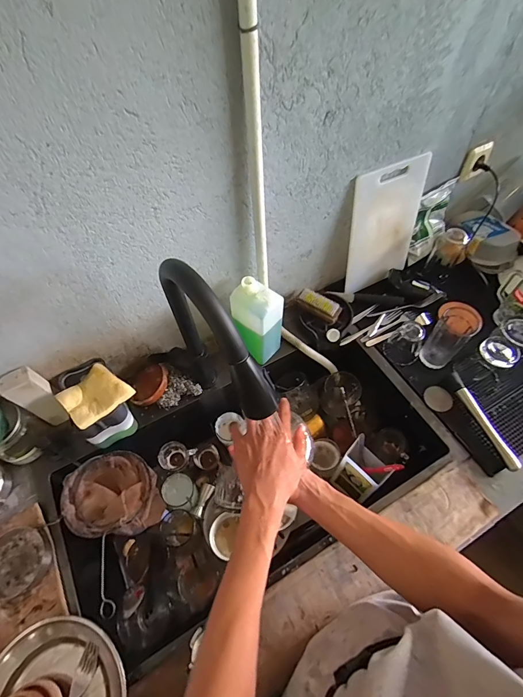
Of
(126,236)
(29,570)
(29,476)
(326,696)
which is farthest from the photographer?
(29,476)

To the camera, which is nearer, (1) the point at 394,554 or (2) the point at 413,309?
(1) the point at 394,554

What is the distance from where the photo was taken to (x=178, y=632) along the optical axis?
698mm

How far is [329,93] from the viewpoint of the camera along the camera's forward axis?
0.525m

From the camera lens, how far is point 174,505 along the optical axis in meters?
0.728

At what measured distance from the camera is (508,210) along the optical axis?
0.991 meters

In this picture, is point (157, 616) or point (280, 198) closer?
point (280, 198)

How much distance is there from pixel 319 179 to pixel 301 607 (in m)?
0.732

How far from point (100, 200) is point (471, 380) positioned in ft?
2.579

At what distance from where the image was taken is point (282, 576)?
1.893 ft

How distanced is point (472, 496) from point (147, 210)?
0.744 meters

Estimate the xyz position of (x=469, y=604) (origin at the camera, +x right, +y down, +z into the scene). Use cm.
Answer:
(23.6, 29.1, 39.5)

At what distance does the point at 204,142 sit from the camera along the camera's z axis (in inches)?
18.98

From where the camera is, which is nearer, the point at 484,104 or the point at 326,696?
the point at 326,696

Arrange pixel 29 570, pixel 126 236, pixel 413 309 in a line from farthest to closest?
pixel 413 309
pixel 29 570
pixel 126 236

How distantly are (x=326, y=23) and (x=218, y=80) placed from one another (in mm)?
164

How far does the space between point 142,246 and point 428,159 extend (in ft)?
2.064

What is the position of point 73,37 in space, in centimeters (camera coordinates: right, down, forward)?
(-18.4, -30.5, 34.1)

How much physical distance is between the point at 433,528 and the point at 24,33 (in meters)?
0.852

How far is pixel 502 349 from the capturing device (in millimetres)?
704

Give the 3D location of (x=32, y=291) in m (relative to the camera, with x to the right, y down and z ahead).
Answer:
(-0.337, -0.084, 0.513)

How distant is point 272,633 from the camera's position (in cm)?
53.3

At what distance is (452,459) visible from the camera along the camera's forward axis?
2.264 feet
